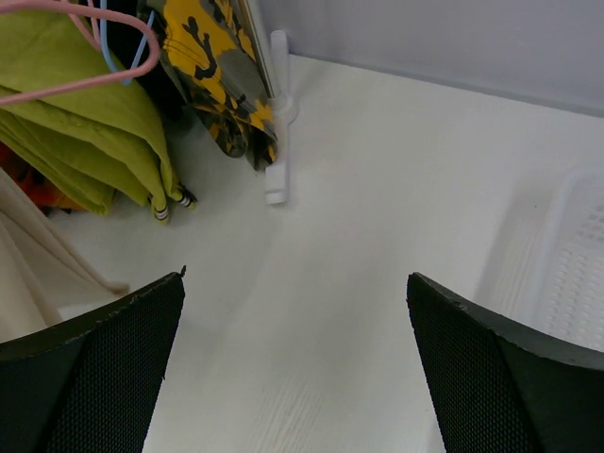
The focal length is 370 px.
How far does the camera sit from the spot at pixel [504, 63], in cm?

54.3 centimetres

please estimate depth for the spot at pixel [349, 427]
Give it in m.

0.385 metres

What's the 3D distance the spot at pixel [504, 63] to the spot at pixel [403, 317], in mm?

410 millimetres

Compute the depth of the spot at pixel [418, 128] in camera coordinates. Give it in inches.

21.8 inches

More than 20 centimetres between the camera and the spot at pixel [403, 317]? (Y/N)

Y

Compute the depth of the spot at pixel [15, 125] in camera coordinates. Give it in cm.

38.9 centimetres

